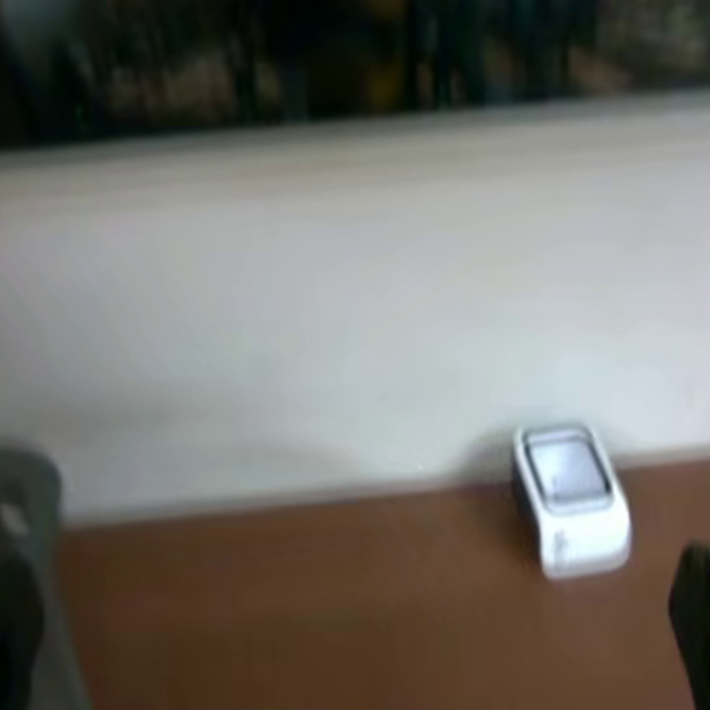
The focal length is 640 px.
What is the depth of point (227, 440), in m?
0.684
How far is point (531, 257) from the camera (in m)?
0.600
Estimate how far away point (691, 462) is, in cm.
74.6
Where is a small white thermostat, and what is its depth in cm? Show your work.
Position in the image: (567, 490)
Opposite edges: (544, 429), (599, 571)
Apparent span = √((599 − 544)² + (571 − 429)²) = 152 px
Real span ≈ 14.6 cm
Depth = focal length × real span / apparent span = 640 × 14.6 / 152 = 61.5 cm
